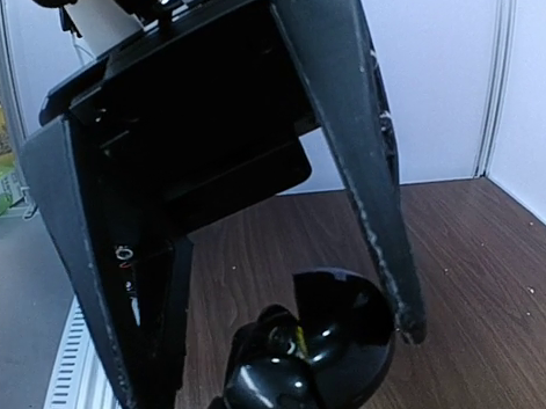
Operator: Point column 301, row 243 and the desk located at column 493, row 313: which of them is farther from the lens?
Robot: point column 301, row 243
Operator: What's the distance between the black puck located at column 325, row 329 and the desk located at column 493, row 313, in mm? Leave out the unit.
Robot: 487
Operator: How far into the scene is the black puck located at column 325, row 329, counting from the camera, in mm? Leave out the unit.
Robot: 85
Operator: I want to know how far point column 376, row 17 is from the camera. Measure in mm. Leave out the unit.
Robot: 664
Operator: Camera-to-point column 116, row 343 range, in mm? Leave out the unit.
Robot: 72
